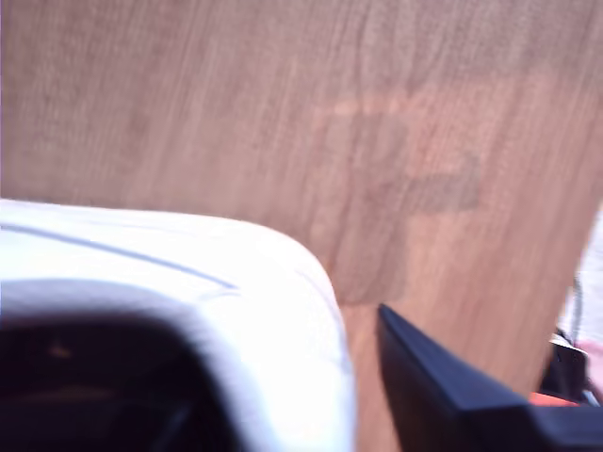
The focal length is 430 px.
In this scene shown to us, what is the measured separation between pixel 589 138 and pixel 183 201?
0.161 m

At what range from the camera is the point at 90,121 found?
0.486 ft

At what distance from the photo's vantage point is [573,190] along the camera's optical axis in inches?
6.84

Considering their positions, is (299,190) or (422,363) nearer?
(422,363)

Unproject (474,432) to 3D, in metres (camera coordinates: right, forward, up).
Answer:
(0.028, 0.072, -0.034)

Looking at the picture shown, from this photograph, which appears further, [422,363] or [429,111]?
[429,111]

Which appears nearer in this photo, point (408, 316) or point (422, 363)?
point (422, 363)

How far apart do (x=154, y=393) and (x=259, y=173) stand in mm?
92

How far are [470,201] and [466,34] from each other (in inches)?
2.48

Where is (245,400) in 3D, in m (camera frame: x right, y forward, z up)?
(-0.016, 0.110, -0.045)

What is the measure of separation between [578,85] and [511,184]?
0.155 feet

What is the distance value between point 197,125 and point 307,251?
0.061 metres

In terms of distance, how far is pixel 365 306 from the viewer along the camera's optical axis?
0.167 meters

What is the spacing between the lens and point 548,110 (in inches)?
6.66

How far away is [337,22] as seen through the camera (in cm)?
15.6

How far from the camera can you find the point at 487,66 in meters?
0.164

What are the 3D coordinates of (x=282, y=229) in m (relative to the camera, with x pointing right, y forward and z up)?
(-0.009, 0.160, -0.001)

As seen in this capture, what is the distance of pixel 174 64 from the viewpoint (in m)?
0.150

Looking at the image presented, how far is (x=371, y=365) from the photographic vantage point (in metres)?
0.170

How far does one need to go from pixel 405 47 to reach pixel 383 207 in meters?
0.060

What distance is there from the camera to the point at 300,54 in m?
0.155
